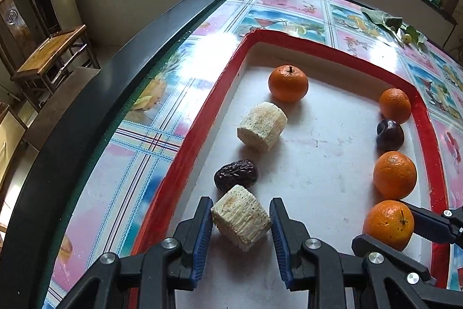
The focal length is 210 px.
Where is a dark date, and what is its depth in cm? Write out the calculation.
Pixel: (236, 174)
Endpoints: (214, 183), (257, 170)
Size in the image = sqrt((257 - 214)^2 + (183 - 170)^2) = 45 px
Real size ≈ 2.8 cm
Distance = focal length * real size / size in the image = 210 * 2.8 / 45 = 13.1 cm
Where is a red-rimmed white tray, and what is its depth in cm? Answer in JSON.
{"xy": [230, 80], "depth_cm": 17.2}
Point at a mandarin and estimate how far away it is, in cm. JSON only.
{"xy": [288, 84], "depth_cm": 16.4}
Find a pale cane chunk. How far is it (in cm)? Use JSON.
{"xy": [262, 127], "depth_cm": 13.6}
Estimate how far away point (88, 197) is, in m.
0.129
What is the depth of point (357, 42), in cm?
27.8
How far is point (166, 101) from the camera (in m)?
0.181
